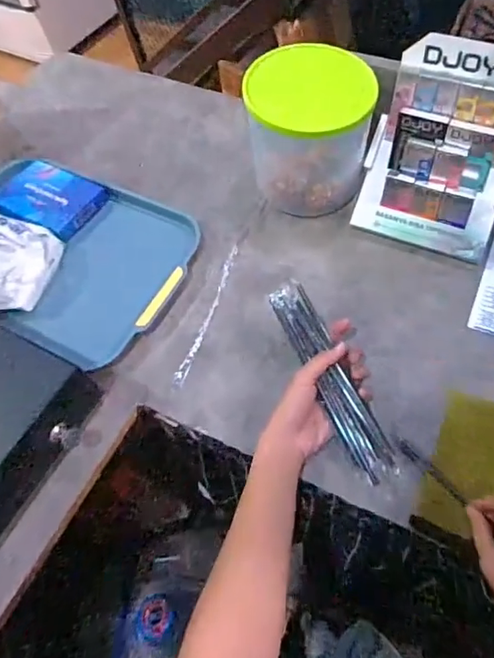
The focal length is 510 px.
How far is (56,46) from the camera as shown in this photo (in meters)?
2.422

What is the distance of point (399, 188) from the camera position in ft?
2.077

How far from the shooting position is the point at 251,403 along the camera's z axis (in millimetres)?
602

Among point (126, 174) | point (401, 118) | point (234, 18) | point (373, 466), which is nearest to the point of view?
point (373, 466)

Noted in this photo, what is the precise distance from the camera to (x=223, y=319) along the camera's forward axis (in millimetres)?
646

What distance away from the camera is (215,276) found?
2.192 feet

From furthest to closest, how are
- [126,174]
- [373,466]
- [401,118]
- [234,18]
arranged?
[234,18], [126,174], [401,118], [373,466]

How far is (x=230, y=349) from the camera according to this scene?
24.80 inches

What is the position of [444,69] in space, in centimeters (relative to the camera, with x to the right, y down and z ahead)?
(24.6, -32.3, 58.2)

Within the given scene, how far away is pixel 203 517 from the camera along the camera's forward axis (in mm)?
570

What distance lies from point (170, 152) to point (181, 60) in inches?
49.11

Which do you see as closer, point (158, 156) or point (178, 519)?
point (178, 519)

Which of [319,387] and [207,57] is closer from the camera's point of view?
[319,387]

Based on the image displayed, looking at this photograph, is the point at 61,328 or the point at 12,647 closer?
the point at 12,647

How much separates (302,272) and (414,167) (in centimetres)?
19.7

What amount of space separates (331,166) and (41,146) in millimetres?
473

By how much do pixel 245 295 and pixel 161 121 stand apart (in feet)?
1.257

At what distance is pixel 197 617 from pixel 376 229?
0.460 meters

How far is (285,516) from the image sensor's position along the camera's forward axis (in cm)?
49.4

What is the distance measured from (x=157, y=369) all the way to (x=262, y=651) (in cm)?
30.4

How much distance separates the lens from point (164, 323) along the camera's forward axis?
0.647 m

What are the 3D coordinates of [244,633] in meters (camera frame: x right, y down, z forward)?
(0.001, 0.216, 0.413)

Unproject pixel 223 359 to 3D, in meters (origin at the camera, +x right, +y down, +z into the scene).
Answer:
(-0.026, 0.033, 0.625)
